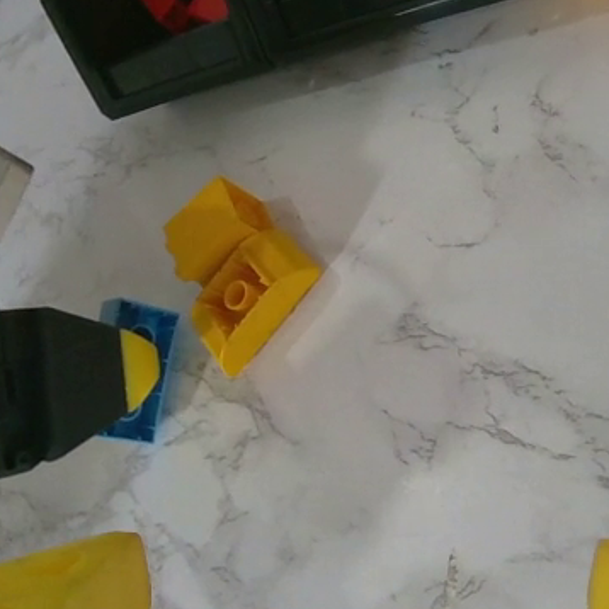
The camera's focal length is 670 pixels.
To swap the yellow lego near column 250, row 266 and the blue lego near column 155, row 324, which way should someone at the camera slide the blue lego near column 155, row 324, left or right?
Right
Someone named the side of the yellow lego near column 250, row 266 that the blue lego near column 155, row 324 is on and got it right. Which side did they name, left or right?
Left
